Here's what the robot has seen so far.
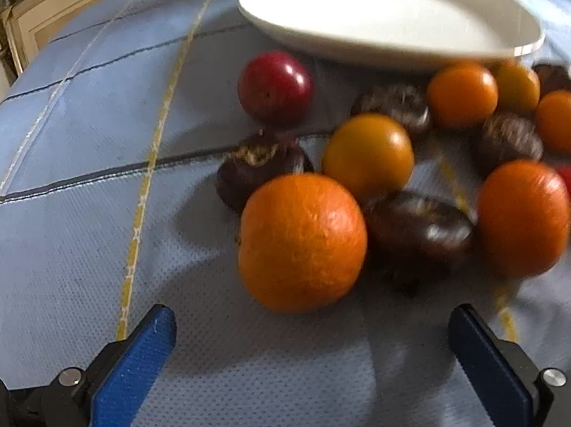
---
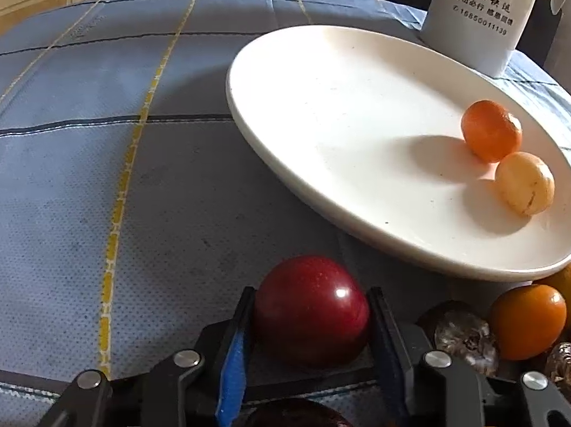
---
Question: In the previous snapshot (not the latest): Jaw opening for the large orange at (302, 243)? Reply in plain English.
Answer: Around 4.0 centimeters across.

